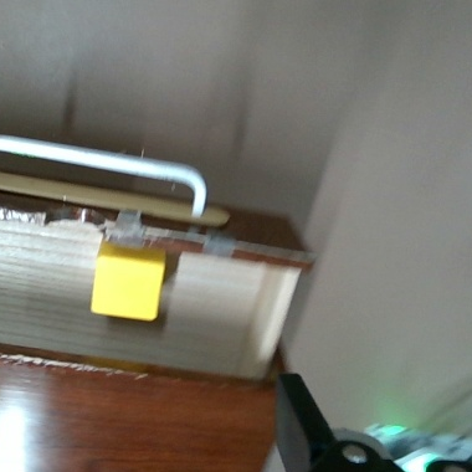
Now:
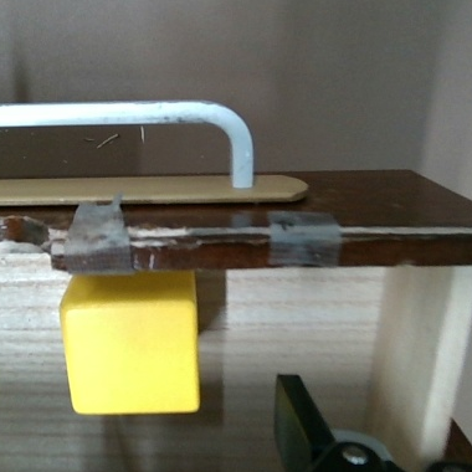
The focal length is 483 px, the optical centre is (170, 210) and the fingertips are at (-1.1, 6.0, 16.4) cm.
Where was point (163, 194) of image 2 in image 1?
[159, 211]
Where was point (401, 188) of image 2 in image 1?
[274, 225]
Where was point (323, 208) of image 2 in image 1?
[233, 230]
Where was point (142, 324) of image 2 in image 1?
[137, 272]
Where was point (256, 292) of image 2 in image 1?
[194, 266]
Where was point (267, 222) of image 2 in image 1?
[205, 233]
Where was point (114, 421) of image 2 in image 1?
[102, 327]
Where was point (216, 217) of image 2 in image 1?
[182, 227]
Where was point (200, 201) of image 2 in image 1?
[176, 219]
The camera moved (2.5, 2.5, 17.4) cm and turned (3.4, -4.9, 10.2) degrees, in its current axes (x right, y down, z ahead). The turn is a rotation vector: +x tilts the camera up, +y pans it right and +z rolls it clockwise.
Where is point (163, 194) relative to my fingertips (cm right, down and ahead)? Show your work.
Same point in image 1: (159, 211)
Lens distortion: small
Without the rotation = (159, 211) rotated by (-3.4, 4.9, -10.2) degrees = (203, 238)
Disparity in y = 238 - 194 = 44 px
Pixels from centre = 238 - 210 = 28 px
Depth = (focal length * move down - pixels from centre * move ahead) / disparity = (483 * 2.5 - 28 * 17.4) / 44 = (1207.5 - 487.2) / 44 = 720.3 / 44 = 16.4 cm
Right of the camera = (x - centre x) * depth / focal length = (163 - 170) * 16.4 / 483 = -0.2 cm
Down from the camera = (y - centre y) * depth / focal length = (194 - 210) * 16.4 / 483 = -0.5 cm
From the fingertips = (right, down, depth) - fingertips = (-0.2, -0.5, 16.4) - (-1.1, 6.0, 16.4) = (0.9, -6.5, 0.0) cm
Between the fingers? no
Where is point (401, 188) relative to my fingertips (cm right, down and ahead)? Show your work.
Same point in image 1: (274, 225)
Lens distortion: small
Without the rotation = (274, 225) rotated by (-3.4, 4.9, -10.2) degrees = (322, 231)
Disparity in x = 322 - 401 = -79 px
Pixels from centre = 322 - 170 = 152 px
Depth = (focal length * move right - pixels from centre * move ahead) / disparity = (483 * 2.5 - 152 * 17.4) / (-79) = (1207.5 - 2644.8) / (-79) = -1437.3 / (-79) = 18.2 cm
Right of the camera = (x - centre x) * depth / focal length = (401 - 170) * 18.2 / 483 = 8.7 cm
Down from the camera = (y - centre y) * depth / focal length = (188 - 210) * 18.2 / 483 = -0.8 cm
From the fingertips = (right, down, depth) - fingertips = (8.7, -0.8, 18.2) - (-1.1, 6.0, 16.4) = (9.8, -6.8, 1.8) cm
Between the fingers? no
